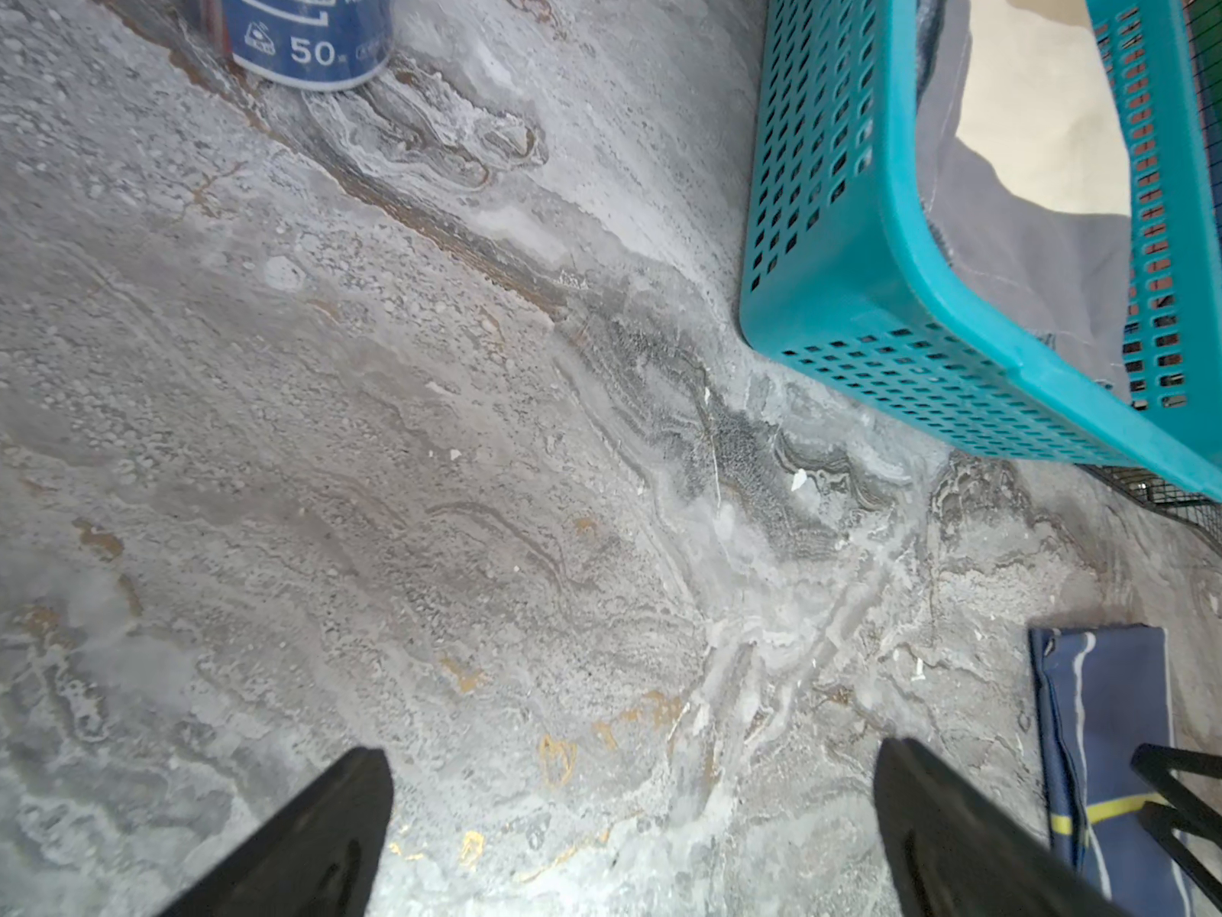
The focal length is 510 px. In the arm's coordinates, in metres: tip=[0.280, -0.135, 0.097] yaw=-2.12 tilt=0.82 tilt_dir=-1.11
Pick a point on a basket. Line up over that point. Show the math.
Basket: at (861, 310)
Where the gripper would land: (507, 677)
Error right in the picture: about 0.096 m
Error up in the picture: about 0.111 m
Picture right, in the arm's axes = (cos(yaw), sin(yaw)) = (cos(-2.12), sin(-2.12)) = (-0.522, -0.853)
Picture up, in the arm's axes = (-sin(yaw), cos(yaw)) = (0.853, -0.522)
Move = error right * picture right + error up * picture up = 0.096 * (-0.522, -0.853) + 0.111 * (0.853, -0.522) = (0.045, -0.140) m
Target = tip + move = (0.280, -0.135) + (0.045, -0.140) = (0.325, -0.275) m
Distance to move = sqrt(0.045^2 + (-0.140)^2) = 0.147 m
Lined up to begin with (within 0.02 m)? 0.147 >= 0.02, so no
